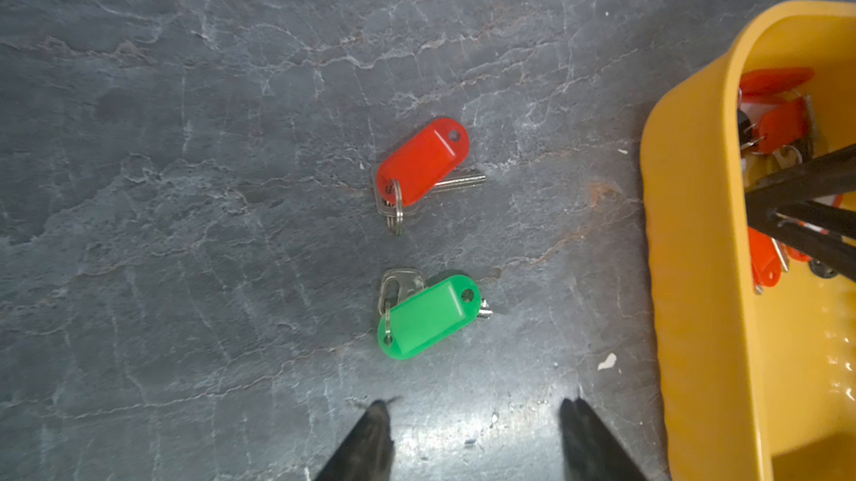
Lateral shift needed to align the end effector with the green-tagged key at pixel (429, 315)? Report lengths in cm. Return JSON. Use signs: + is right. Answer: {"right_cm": -2.1}
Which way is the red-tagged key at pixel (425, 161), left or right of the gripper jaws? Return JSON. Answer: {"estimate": "left"}
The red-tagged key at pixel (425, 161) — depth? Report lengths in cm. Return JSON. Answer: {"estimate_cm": 16.6}
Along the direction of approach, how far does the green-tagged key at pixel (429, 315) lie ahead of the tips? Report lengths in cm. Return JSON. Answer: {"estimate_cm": 6.3}
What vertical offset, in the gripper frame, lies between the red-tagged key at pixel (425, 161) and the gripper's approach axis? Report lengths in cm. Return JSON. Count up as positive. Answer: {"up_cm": 3.2}
